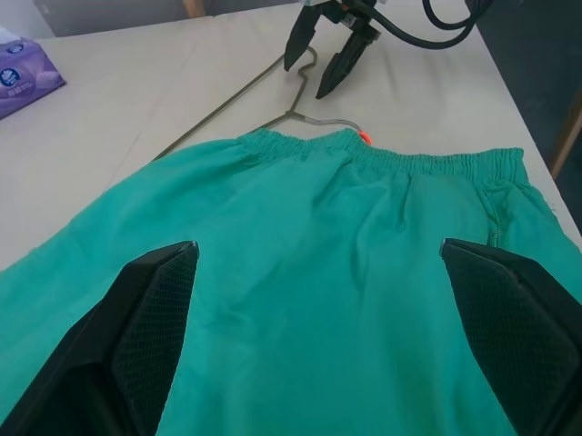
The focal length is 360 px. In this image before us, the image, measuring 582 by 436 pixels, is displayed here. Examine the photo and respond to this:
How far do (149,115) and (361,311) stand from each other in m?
0.358

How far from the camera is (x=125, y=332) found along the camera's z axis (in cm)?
6.2

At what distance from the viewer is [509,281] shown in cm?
7.3

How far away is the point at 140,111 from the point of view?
1.455 feet

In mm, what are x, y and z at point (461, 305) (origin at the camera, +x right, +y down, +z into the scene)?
(45, 23, 94)

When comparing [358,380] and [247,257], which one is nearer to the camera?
[358,380]

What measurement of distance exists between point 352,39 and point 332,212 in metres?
0.205

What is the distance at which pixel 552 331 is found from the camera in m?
0.062

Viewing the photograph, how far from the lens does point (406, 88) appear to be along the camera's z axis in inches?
14.92

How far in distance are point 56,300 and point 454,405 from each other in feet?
0.865

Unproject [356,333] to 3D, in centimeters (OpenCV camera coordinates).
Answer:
(3.6, 6.3, 19.9)

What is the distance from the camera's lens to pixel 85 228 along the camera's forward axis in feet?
0.931

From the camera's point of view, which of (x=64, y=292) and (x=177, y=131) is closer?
(x=64, y=292)

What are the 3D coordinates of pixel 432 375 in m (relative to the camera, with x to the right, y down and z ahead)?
(0.070, 0.077, 0.176)

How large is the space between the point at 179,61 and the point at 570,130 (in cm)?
84.6

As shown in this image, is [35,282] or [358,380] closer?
[358,380]

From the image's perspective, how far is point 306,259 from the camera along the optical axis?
232mm

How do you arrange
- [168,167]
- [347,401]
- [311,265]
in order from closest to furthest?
[347,401] < [311,265] < [168,167]

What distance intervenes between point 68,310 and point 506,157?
32.8cm

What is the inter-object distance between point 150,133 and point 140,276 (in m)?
0.369

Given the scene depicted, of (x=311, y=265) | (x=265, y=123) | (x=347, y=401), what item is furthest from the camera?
(x=265, y=123)

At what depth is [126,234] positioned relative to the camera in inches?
10.92

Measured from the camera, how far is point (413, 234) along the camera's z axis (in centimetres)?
23.3
